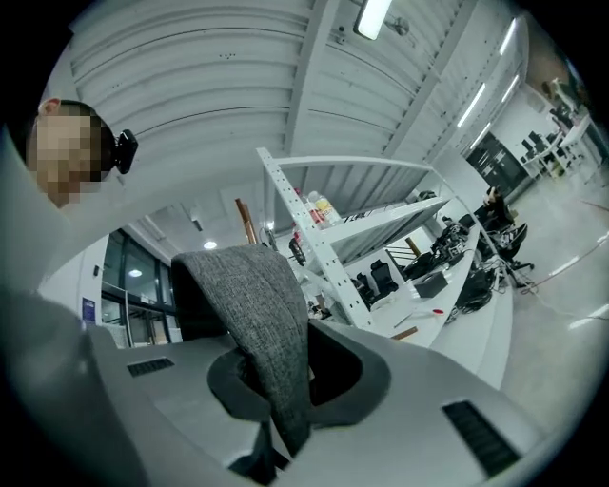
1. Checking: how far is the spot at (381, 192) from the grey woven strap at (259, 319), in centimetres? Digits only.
154.6
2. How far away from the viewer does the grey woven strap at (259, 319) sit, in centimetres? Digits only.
7.3
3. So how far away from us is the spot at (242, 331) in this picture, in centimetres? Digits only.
6.6
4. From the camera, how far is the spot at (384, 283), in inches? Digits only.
110.0
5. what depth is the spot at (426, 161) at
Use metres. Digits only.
2.824
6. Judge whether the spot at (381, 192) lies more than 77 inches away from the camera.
no
